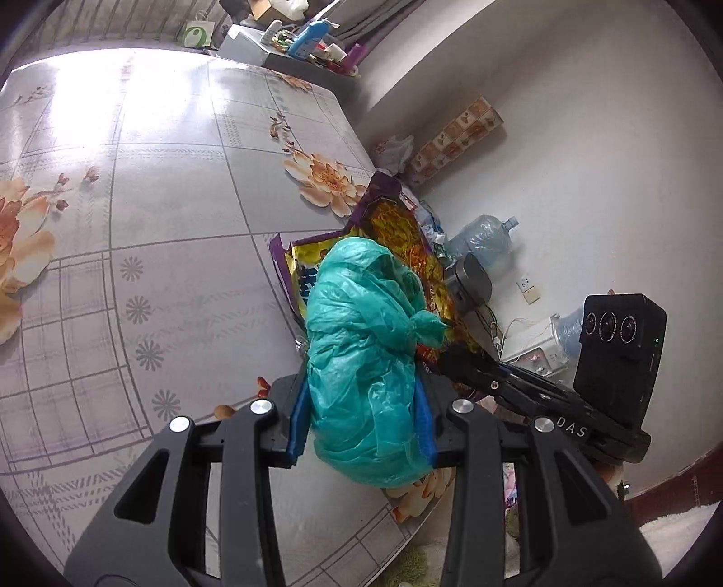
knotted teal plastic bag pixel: 366,361
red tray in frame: No
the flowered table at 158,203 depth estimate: 13.7 cm
